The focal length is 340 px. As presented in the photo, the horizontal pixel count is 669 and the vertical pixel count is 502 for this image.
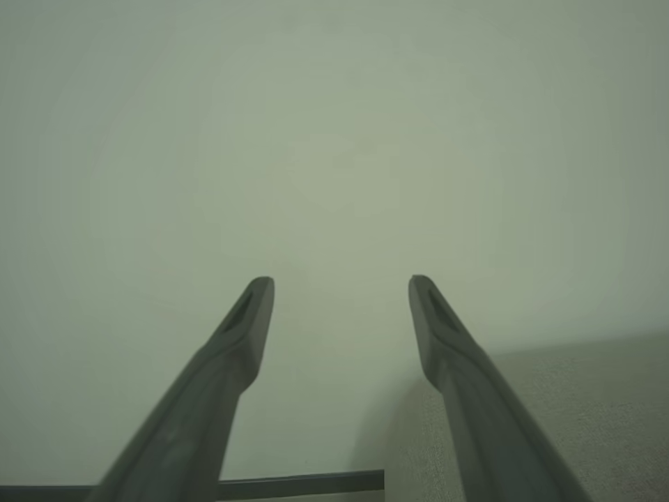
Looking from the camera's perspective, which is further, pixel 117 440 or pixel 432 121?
pixel 117 440

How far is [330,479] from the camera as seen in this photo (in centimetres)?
56.3

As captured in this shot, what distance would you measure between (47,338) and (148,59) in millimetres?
409

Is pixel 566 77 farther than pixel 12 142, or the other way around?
pixel 12 142

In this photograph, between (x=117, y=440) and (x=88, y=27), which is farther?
(x=117, y=440)

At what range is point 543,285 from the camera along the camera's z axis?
1.299 feet

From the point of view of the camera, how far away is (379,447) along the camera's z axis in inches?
21.01

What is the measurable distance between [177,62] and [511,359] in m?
0.472

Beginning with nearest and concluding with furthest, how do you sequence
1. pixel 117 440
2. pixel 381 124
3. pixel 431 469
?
pixel 431 469 → pixel 381 124 → pixel 117 440

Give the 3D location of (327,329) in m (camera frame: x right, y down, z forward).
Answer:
(-0.008, 0.104, 0.448)

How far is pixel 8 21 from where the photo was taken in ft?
1.103

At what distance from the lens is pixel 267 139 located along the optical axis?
0.363 metres

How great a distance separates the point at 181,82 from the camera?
0.349m

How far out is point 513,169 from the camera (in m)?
0.350

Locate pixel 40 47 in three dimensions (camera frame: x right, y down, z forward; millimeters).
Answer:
(-283, -197, 344)

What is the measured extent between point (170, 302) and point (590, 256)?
520 millimetres

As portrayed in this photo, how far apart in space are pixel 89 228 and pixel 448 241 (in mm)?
421

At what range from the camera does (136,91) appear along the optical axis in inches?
14.00

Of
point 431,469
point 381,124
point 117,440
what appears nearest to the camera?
point 431,469

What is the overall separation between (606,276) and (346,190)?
12.90 inches

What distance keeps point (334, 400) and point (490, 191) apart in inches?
14.19

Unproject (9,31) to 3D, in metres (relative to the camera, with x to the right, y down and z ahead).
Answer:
(-0.313, -0.211, 0.340)

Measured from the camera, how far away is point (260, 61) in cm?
33.5
